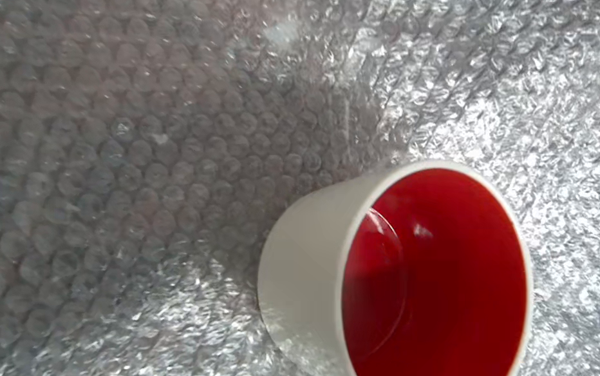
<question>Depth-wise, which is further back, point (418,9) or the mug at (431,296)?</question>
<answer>point (418,9)</answer>
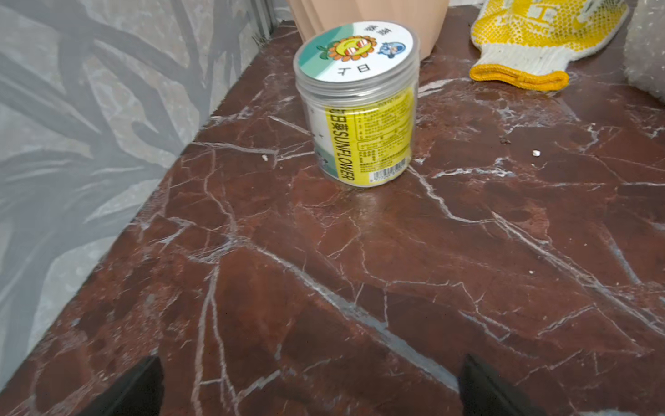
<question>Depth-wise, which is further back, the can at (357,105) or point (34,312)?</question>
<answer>point (34,312)</answer>
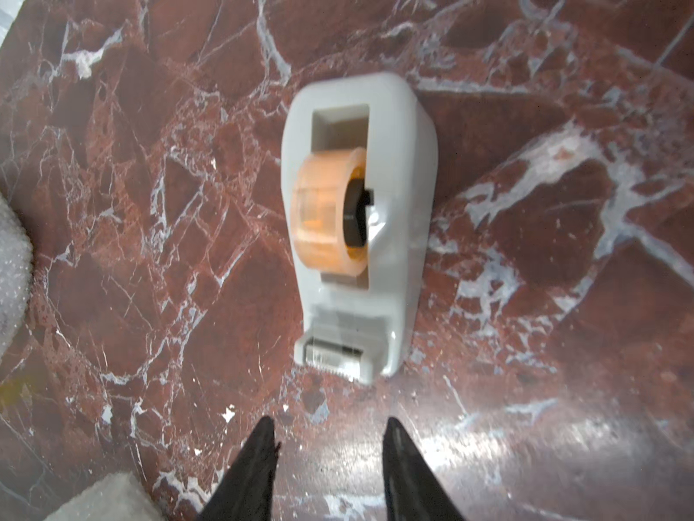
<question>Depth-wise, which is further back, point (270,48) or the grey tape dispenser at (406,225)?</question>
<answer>point (270,48)</answer>
